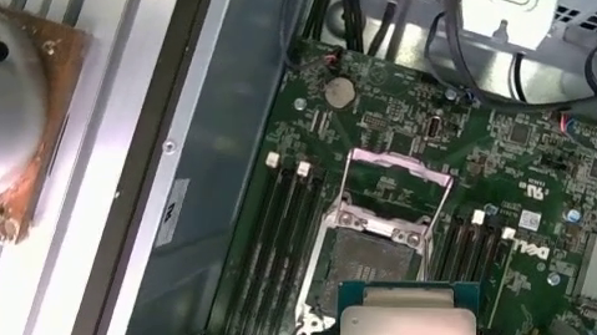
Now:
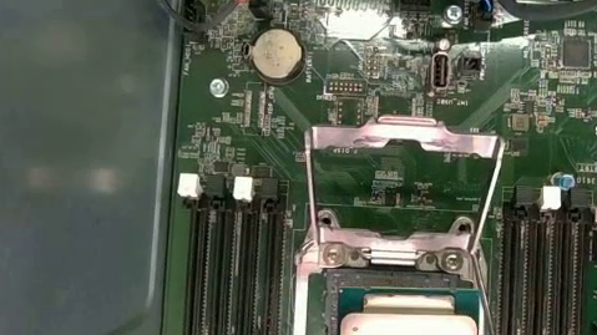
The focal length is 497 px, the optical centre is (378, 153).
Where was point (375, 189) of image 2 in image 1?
[378, 187]
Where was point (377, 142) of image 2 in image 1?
[386, 164]
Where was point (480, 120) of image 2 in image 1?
[451, 160]
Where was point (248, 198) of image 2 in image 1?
[304, 174]
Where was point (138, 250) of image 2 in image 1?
[235, 189]
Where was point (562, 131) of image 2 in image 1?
[499, 179]
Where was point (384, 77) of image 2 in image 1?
[400, 121]
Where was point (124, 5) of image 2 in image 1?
[266, 54]
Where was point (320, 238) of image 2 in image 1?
[340, 208]
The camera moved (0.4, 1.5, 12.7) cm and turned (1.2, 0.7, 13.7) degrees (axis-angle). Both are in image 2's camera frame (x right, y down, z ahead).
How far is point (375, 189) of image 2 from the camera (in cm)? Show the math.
Match in image 1: (378, 187)
Lens distortion: small
Corrected for the turn = (378, 187) rotated by (-1.2, -0.7, -13.7) degrees = (381, 197)
Disparity in y = 197 − 189 = 8 px, too small to triangulate
Depth by eye ≈ 20.0 cm
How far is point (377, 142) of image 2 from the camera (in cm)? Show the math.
Match in image 1: (386, 164)
Lens distortion: small
Corrected for the turn = (386, 164) rotated by (-1.2, -0.7, -13.7) degrees = (384, 173)
Disparity in y = 173 − 142 = 31 px
Pixels from centre = 173 − 153 = 20 px
Depth = (focal length × move down − pixels from centre × move ahead) ÷ disparity = (497 × 1.5 − 20 × 12.7) ÷ 31 = (745.5 − 254) ÷ 31 = 491.5 ÷ 31 = 15.9 cm
